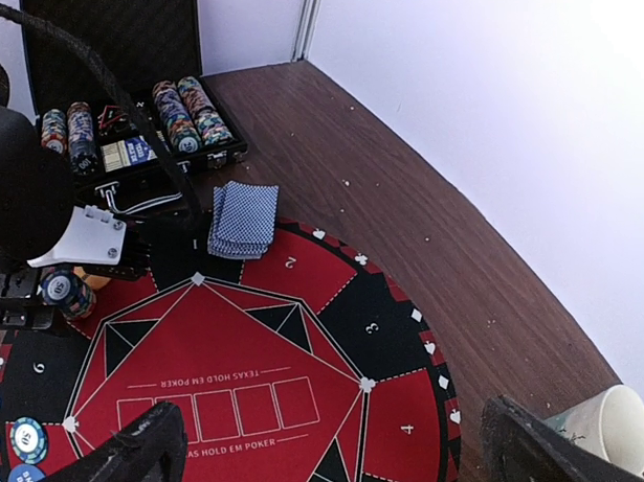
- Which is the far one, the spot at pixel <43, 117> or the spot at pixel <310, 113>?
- The spot at pixel <310, 113>.
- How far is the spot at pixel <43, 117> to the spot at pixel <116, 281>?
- 32.3 cm.
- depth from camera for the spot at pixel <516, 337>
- 40.6 cm.
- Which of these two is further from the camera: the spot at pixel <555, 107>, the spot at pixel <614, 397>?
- The spot at pixel <555, 107>.
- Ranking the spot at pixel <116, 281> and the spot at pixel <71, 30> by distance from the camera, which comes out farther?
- The spot at pixel <71, 30>.
